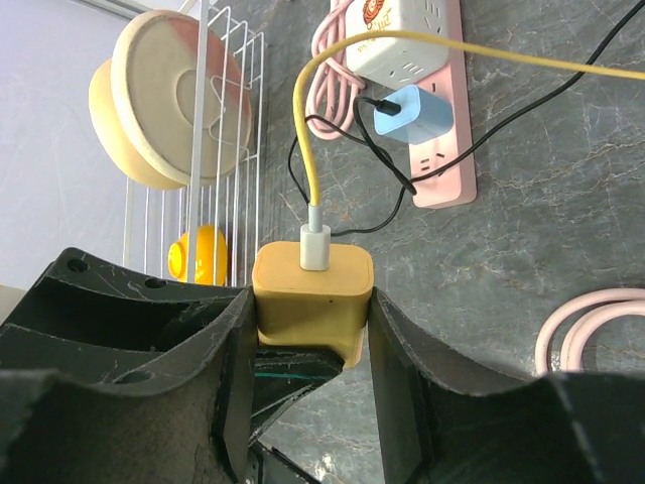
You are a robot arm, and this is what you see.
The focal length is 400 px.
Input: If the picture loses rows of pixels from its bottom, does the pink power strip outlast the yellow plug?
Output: yes
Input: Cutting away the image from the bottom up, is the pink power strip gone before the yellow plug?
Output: no
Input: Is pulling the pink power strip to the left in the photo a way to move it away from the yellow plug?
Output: no
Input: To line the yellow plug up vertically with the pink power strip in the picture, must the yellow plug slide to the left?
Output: no
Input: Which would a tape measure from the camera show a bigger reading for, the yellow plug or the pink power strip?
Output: the pink power strip
